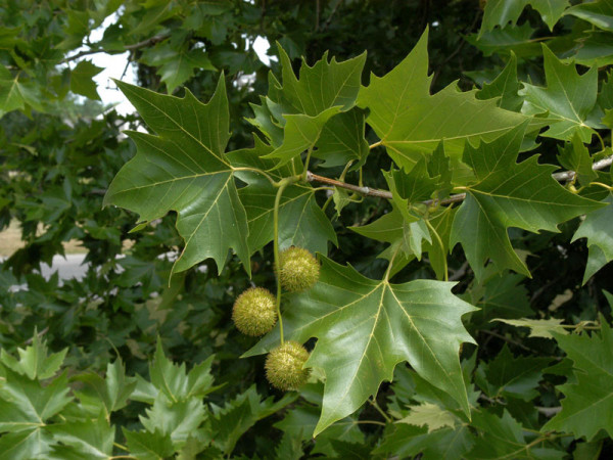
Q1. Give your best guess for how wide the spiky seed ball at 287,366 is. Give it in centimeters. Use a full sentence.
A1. For the spiky seed ball at 287,366, the width is 2.8 centimeters.

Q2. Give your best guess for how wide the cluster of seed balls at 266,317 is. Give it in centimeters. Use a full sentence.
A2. For the cluster of seed balls at 266,317, the width is 4.8 centimeters.

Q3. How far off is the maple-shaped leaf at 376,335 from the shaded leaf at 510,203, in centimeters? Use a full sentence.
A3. The segment joining the shaded leaf at 510,203 and the maple-shaped leaf at 376,335 has a length of 11.3 centimeters.

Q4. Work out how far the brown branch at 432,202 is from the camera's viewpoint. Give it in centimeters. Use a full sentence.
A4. Seen from the camera, the brown branch at 432,202 lies at a depth of 55.6 centimeters.

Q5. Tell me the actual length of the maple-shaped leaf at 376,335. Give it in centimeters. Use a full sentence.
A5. Taking its longest dimension, the maple-shaped leaf at 376,335 measures about 12.9 centimeters.

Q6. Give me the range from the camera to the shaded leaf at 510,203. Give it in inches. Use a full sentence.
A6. Relative to the camera, the shaded leaf at 510,203 sits at a depth of 21.4 inches.

